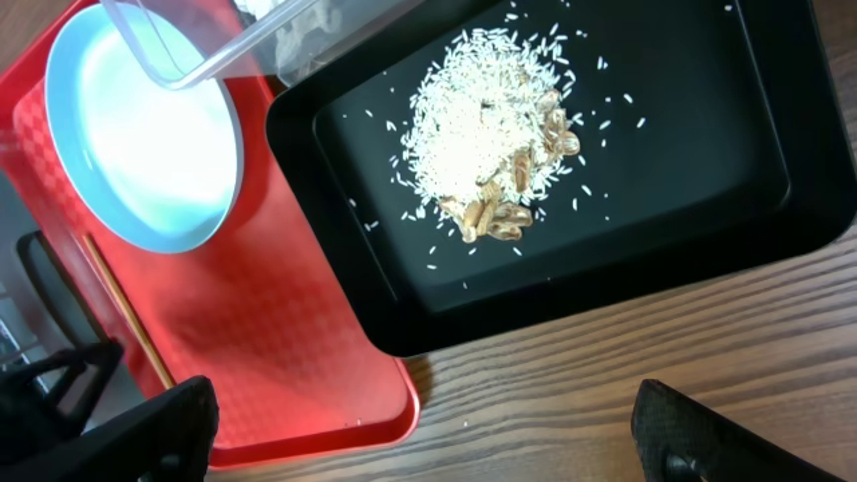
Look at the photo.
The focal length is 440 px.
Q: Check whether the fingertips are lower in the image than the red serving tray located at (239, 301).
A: Yes.
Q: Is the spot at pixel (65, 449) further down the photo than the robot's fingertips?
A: Yes.
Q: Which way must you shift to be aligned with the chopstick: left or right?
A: Left.
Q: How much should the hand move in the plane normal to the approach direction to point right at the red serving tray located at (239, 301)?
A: 0.163m left, 0.134m down.
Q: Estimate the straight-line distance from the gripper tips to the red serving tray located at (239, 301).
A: 0.325m.
